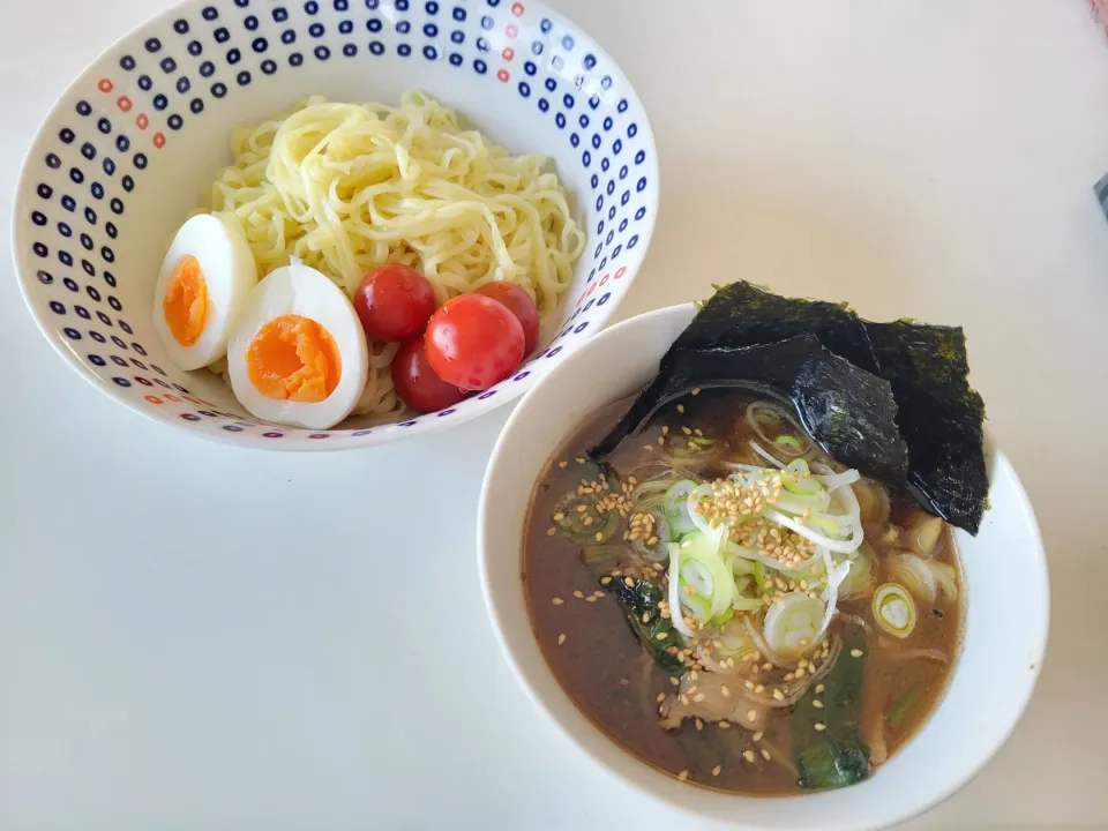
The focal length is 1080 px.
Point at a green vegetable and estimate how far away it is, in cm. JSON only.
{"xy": [838, 721], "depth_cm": 28.7}
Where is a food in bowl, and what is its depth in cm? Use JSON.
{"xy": [765, 546], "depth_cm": 29.8}
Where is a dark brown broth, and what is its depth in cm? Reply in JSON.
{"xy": [636, 673], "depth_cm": 29.0}
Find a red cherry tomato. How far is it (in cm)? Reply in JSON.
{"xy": [473, 342], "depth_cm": 32.7}
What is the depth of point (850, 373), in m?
0.296
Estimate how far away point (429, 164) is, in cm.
38.3
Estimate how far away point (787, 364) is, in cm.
30.9
